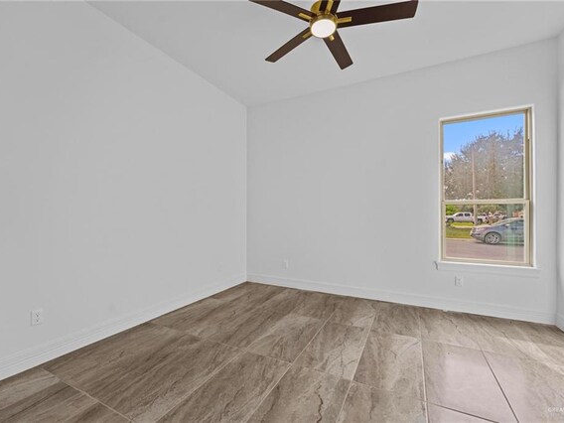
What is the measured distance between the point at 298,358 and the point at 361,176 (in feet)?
7.89

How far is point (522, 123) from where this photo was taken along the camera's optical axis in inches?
111

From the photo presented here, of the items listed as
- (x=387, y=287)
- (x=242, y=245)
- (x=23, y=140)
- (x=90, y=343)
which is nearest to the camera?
(x=23, y=140)

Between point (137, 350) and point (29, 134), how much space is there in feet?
6.28

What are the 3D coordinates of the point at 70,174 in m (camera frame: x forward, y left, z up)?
(2.23, 1.79, 0.32)

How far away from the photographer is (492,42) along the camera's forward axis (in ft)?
8.72

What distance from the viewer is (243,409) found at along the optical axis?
1.56 m

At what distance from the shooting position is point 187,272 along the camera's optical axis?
3320mm

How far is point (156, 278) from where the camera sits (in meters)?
2.95

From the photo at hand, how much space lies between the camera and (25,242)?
1986mm

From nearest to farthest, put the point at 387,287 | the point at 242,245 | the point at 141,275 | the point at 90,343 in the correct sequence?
the point at 90,343
the point at 141,275
the point at 387,287
the point at 242,245

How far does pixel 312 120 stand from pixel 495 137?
2284mm

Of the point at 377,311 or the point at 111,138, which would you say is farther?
the point at 377,311

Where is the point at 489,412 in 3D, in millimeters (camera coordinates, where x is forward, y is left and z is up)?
(1498, -1217, -1180)

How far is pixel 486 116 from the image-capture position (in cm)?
296

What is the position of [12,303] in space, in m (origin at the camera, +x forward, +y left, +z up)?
(1.92, 1.95, -0.67)

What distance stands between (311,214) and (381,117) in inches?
64.6

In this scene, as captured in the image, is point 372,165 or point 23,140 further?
point 372,165

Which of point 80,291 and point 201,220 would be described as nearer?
point 80,291

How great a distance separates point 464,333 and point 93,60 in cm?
430

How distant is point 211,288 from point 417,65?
3.93m

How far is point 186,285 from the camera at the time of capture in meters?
3.30

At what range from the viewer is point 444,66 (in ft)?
10.1
